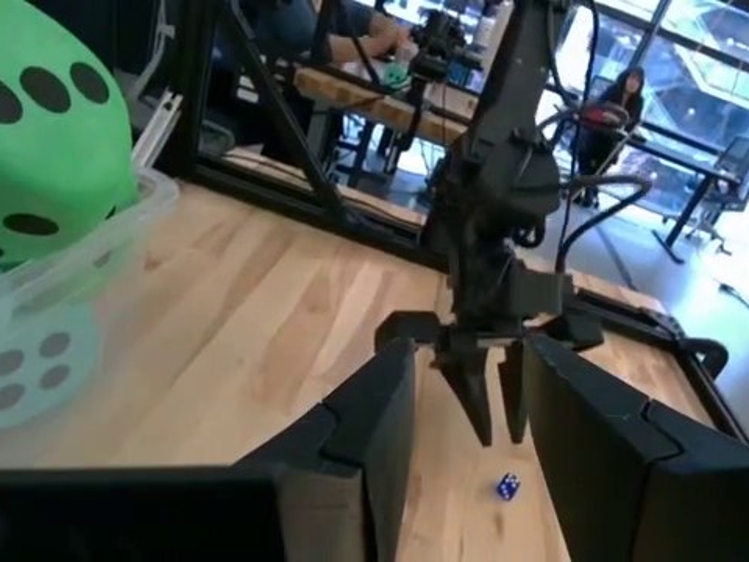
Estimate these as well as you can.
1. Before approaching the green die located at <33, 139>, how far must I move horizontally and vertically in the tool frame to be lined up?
14.7 cm left / 3.9 cm up
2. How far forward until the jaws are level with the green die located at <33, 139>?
~8.3 cm
